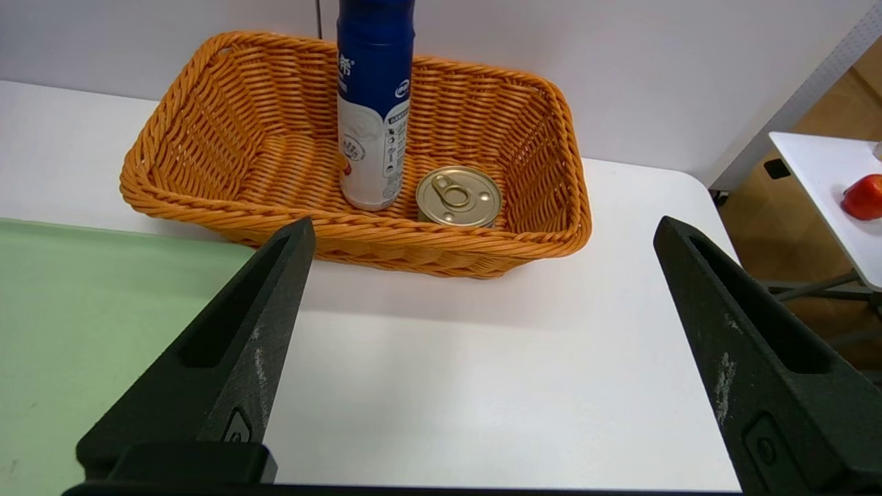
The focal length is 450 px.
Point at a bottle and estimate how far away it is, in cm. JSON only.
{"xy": [375, 21], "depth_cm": 24.6}
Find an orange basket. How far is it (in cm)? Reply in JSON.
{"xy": [231, 169], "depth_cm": 36.2}
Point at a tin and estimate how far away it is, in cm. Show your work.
Location: (457, 191)
Edge pixels: (416, 194), (501, 197)
Span in the image = sqrt((501 - 416)**2 + (197 - 194)**2) = 85 px
True span ~ 6.6 cm
Depth = focal length * true span / span in the image = 450 * 6.6 / 85 = 34.9 cm
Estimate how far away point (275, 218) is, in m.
0.263
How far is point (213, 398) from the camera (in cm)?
7.1
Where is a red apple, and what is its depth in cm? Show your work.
Location: (862, 202)
Edge pixels: (861, 178), (861, 219)
Span in the image = 219 - 178 = 41 px
True span ~ 8.0 cm
Depth = focal length * true span / span in the image = 450 * 8.0 / 41 = 87.8 cm
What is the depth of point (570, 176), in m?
0.320
